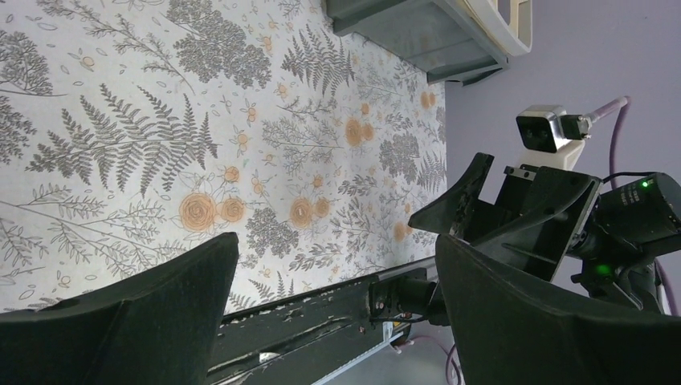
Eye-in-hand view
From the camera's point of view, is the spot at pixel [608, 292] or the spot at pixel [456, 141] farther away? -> The spot at pixel [456, 141].
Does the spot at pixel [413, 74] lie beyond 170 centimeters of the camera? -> Nope.
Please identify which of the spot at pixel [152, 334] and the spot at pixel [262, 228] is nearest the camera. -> The spot at pixel [152, 334].
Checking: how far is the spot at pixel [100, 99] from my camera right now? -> 28.9 centimeters.
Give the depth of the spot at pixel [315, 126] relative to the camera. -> 49.2 centimeters.
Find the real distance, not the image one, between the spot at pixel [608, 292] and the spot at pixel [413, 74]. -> 52.8 centimeters.
